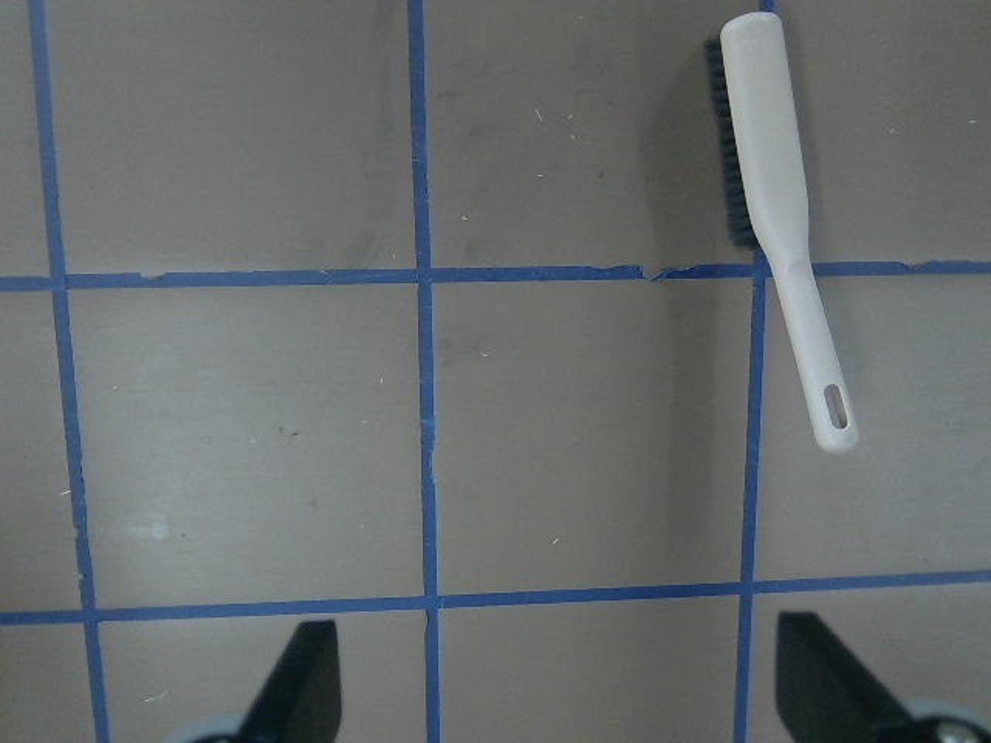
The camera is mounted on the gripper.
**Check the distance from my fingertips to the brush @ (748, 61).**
40.6 cm

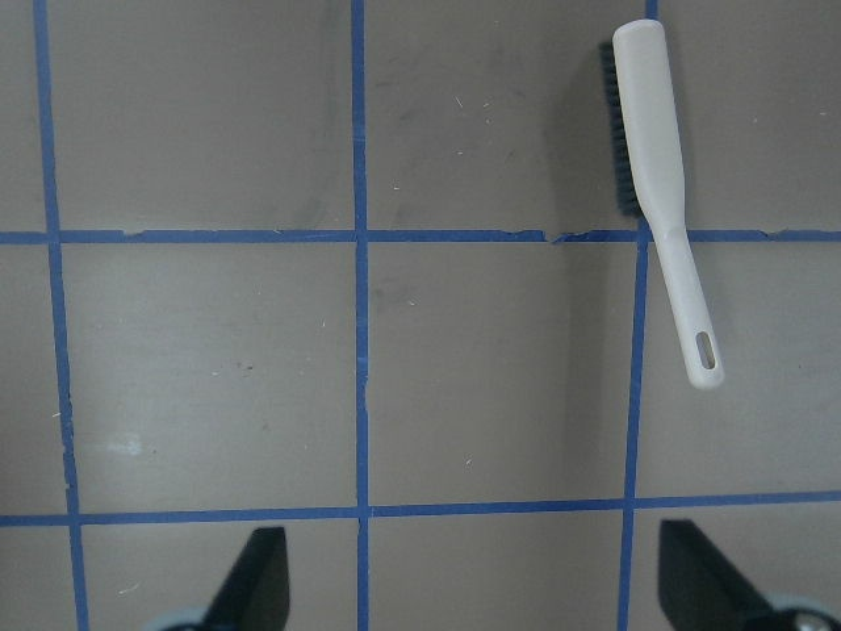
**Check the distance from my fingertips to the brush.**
40.3 cm

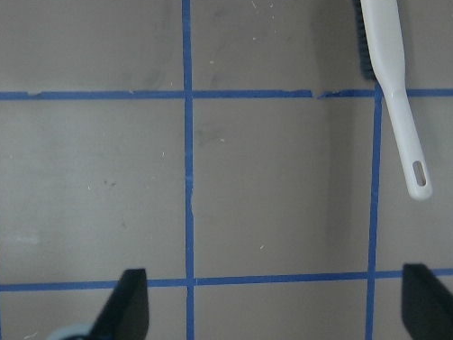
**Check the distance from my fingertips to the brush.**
36.3 cm

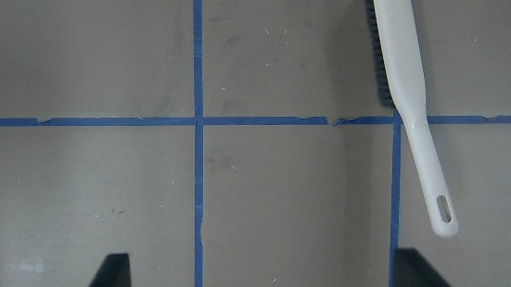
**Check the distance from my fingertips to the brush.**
36.0 cm

